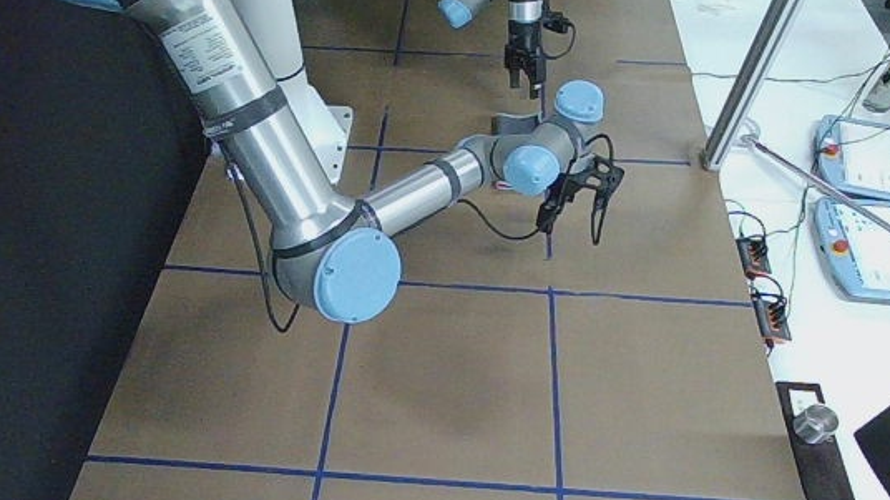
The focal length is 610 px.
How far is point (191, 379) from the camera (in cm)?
112.1
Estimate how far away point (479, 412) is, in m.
1.086
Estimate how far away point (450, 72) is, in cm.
165.9
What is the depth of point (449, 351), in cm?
115.8
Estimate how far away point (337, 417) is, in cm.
108.2
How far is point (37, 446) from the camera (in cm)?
105.2
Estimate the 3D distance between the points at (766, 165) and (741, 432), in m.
0.857
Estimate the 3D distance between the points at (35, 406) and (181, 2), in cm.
78.2
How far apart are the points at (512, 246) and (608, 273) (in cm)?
20.6
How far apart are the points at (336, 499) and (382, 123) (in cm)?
93.3
